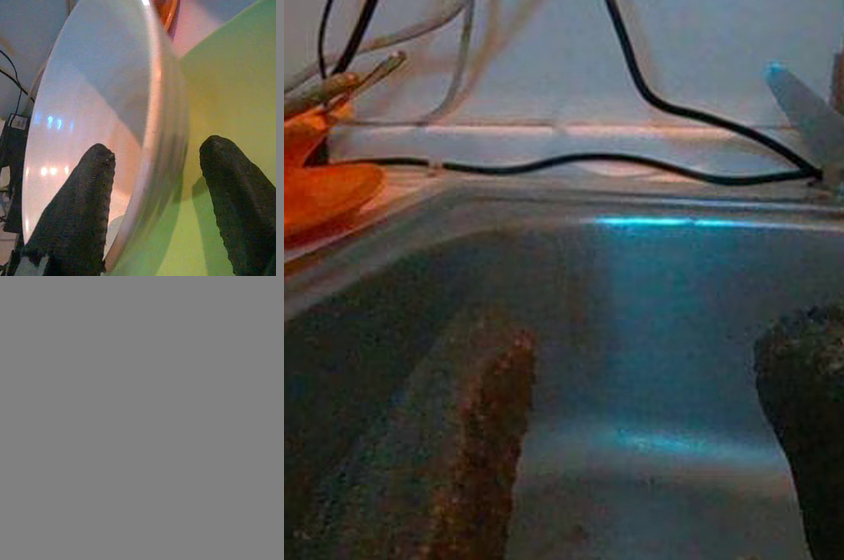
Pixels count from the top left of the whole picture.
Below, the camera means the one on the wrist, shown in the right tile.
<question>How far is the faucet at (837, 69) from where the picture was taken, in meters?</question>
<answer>0.405 m</answer>
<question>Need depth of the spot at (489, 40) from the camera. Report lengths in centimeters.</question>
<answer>52.8 cm</answer>
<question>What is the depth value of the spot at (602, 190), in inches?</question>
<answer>18.5 in</answer>
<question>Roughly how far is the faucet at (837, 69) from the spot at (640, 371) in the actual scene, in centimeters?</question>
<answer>22.6 cm</answer>
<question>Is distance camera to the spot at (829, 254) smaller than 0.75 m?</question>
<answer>yep</answer>
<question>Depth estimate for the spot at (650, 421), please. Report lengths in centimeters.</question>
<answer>45.2 cm</answer>
